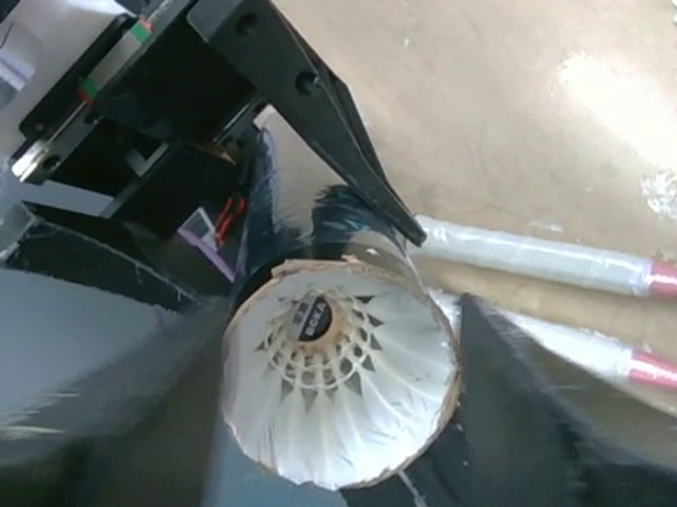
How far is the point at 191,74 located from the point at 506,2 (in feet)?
1.166

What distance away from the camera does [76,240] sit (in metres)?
0.223

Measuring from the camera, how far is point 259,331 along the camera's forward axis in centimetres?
18.4

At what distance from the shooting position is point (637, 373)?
0.396 metres

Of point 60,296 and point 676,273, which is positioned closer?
point 676,273

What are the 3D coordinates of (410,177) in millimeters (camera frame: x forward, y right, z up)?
(522, 55, 58)

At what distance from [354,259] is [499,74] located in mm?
364

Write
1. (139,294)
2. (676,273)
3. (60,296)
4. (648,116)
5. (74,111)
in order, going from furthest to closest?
(60,296), (648,116), (676,273), (139,294), (74,111)

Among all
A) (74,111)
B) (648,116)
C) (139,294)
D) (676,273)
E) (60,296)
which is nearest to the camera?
(74,111)

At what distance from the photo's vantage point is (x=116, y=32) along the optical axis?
0.206 meters

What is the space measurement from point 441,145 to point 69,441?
0.464 meters

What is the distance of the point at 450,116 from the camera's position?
0.513 meters

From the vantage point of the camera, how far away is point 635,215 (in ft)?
1.414

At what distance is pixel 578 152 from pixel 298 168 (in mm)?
247

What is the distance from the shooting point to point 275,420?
191 millimetres

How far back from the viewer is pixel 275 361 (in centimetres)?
19.2

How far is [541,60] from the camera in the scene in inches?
19.03

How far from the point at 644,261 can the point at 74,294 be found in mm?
525

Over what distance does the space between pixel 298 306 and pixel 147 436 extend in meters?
0.099

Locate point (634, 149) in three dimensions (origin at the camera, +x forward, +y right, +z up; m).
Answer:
(0.439, 0.191, 0.067)

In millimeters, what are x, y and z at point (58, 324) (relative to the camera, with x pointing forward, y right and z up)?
(690, -279, -70)

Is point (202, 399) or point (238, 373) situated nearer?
point (202, 399)
